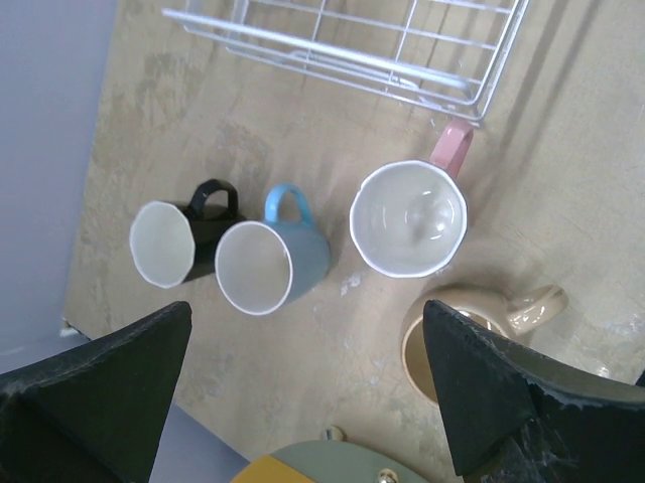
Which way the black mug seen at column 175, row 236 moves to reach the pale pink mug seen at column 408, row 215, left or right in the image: right.
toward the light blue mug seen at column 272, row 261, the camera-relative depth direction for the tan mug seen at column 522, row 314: farther
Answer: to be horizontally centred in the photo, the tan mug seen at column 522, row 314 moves left.
